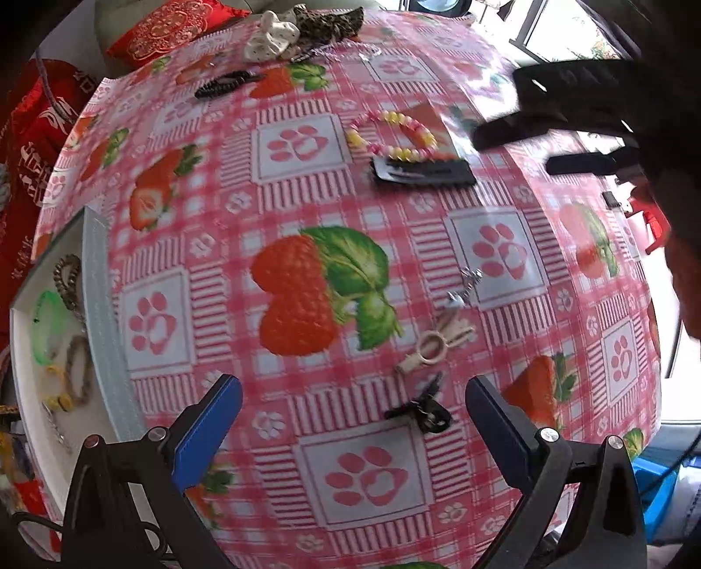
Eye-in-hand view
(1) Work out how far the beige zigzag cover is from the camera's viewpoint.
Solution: I can't spot any beige zigzag cover.
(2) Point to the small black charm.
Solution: 421,408
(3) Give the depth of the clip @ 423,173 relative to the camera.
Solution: That's 17.7 centimetres.
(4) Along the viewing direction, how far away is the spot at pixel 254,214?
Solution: Its depth is about 17.3 centimetres.
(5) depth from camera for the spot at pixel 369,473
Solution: 13.9 centimetres.
